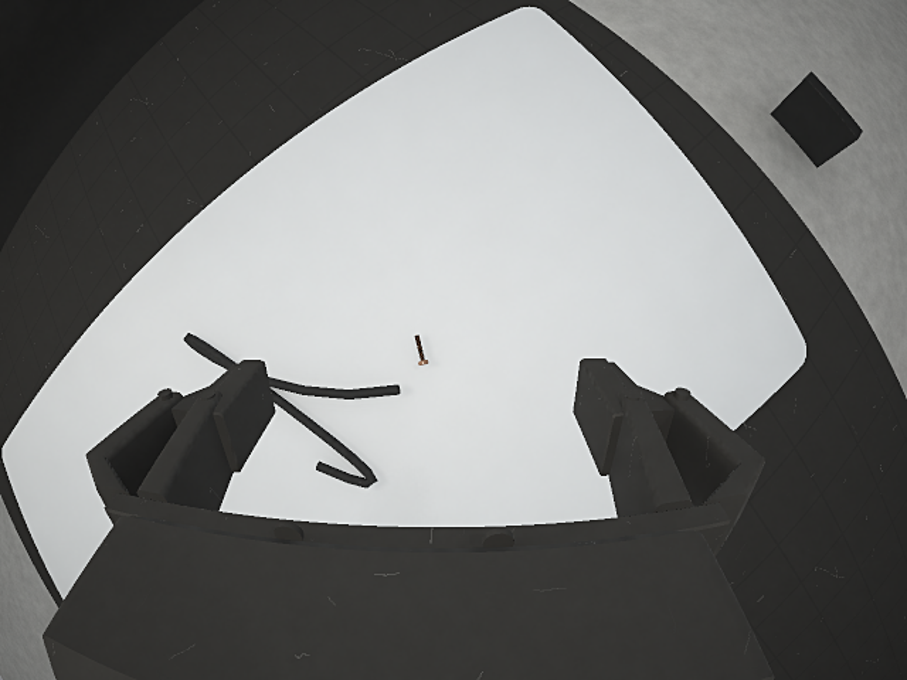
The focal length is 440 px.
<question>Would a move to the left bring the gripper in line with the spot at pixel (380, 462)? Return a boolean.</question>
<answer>true</answer>
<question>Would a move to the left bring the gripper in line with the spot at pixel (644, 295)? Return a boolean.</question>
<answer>false</answer>
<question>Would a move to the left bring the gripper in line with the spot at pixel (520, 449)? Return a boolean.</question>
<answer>false</answer>
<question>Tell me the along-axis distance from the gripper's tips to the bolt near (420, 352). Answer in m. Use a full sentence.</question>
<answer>Only counting the approach direction, the bolt near (420, 352) is forward of the fingertip plane by 0.101 m.</answer>
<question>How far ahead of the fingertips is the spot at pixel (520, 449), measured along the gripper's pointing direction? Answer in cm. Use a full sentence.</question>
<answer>Projected onto the approach axis, the distance from the fingertips to the spot at pixel (520, 449) comes to 7.5 cm.</answer>
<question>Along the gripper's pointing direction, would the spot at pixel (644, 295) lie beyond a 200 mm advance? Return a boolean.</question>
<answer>false</answer>
